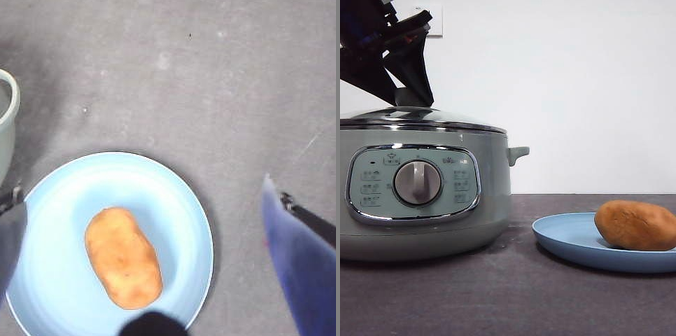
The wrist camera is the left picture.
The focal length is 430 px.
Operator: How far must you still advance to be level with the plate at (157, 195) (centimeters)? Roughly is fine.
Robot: 28
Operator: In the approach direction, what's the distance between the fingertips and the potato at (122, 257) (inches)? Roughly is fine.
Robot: 8
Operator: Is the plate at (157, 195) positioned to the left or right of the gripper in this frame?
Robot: right
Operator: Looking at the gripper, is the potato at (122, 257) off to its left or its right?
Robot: left
